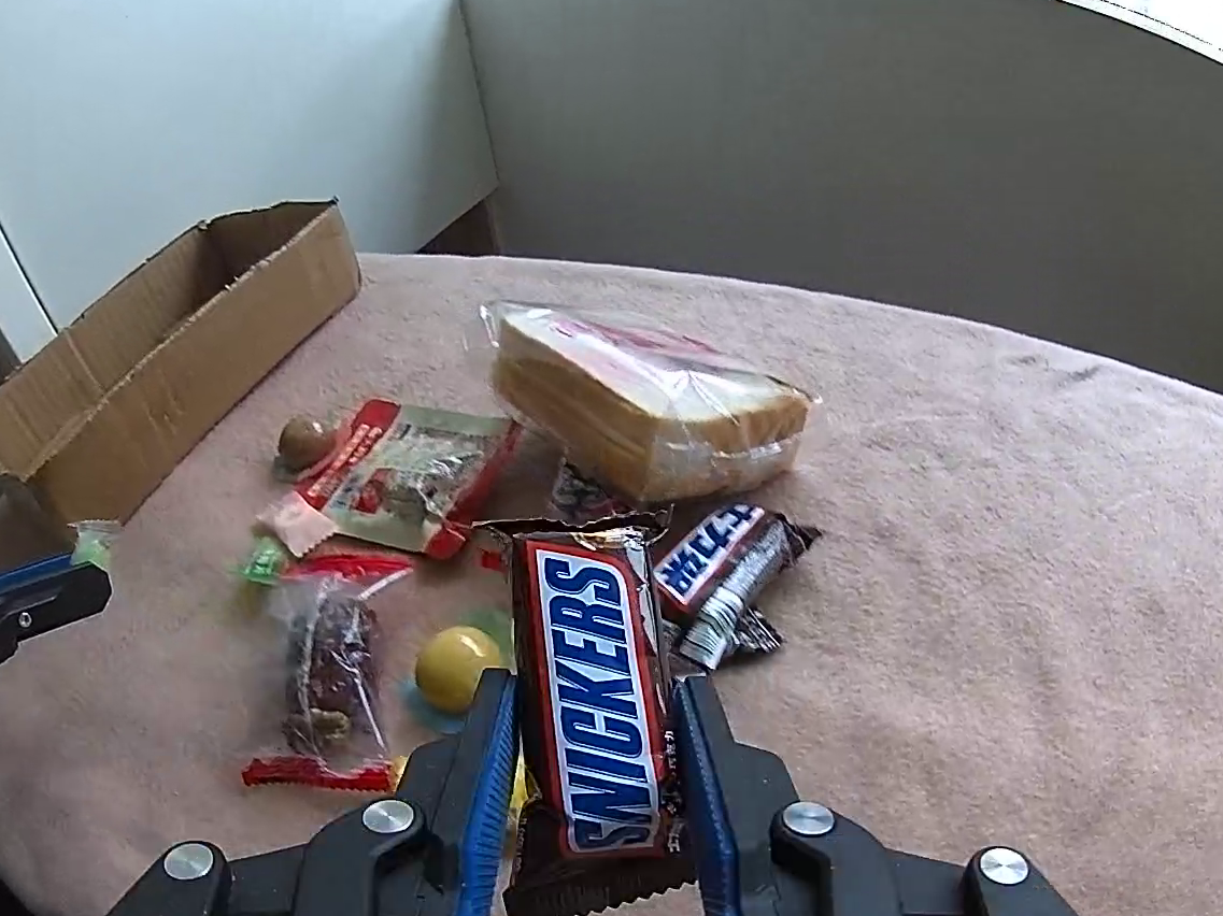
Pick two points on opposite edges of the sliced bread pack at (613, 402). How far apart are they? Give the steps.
Physical size: about 12.0 cm
Opposite edges: (493, 358), (790, 468)
Apparent size = sqrt((790 - 493)^2 + (468 - 358)^2) = 317 px
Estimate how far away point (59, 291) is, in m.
0.361
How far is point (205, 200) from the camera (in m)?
0.462
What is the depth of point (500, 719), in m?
0.103
